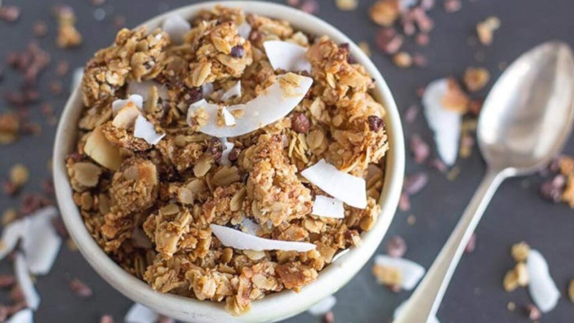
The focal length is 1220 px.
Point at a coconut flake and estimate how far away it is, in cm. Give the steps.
Position in the image: (257, 107)
Opposite edges: (189, 124), (312, 82)
Size in the image = √((312 − 189)² + (124 − 82)²) = 130 px
Actual size ≈ 4.2 cm
Distance = focal length × actual size / size in the image = 1220 × 4.2 / 130 = 39.4 cm
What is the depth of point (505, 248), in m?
0.484
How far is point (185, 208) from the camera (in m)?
0.392
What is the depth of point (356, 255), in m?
0.405
